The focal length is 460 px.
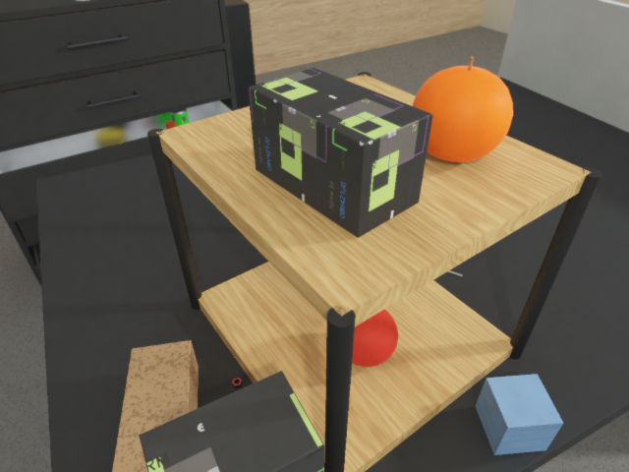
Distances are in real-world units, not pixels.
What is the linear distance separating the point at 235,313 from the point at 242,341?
1.81 inches

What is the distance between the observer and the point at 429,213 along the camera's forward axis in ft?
1.124

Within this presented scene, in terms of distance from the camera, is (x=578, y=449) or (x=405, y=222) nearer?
(x=405, y=222)

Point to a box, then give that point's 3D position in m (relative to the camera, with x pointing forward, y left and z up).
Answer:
[339,147], at (0.293, -0.016, 0.057)

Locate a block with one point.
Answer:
[517, 414]

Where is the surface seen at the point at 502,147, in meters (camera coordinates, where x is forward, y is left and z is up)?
(0.421, -0.173, 0.081)

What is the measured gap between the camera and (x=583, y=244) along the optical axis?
696 mm

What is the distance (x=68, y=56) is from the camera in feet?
4.022

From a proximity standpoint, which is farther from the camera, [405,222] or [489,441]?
[489,441]

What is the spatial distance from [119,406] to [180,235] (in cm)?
19.4

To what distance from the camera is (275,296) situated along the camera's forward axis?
23.31 inches

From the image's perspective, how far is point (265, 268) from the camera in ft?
2.075

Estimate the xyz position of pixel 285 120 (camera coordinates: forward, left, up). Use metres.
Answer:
(0.327, 0.021, 0.082)

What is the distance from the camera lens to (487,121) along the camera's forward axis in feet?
1.155

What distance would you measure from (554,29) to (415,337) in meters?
0.912

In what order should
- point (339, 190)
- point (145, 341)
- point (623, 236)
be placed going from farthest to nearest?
point (623, 236), point (145, 341), point (339, 190)

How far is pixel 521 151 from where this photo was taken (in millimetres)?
415

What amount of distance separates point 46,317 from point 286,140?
0.447m

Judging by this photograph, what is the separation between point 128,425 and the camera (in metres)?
0.423
